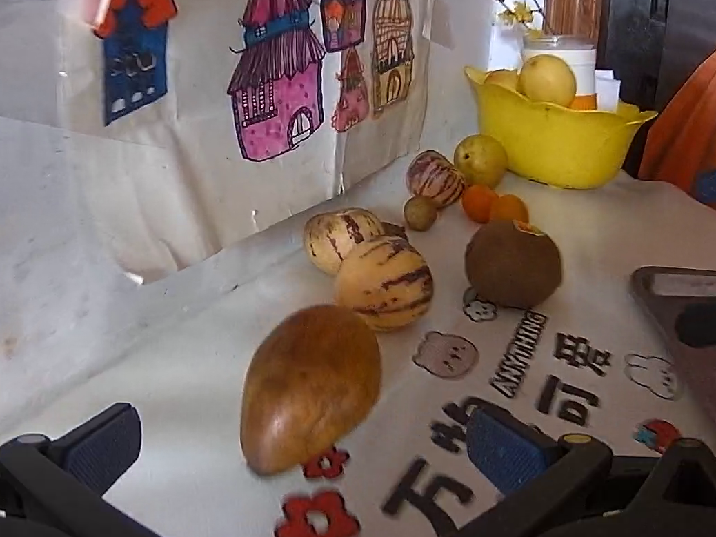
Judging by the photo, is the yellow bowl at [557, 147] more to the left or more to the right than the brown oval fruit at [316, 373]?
Right.
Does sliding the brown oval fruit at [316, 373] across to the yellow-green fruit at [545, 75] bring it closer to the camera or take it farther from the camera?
Farther.
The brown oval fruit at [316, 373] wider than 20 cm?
No.
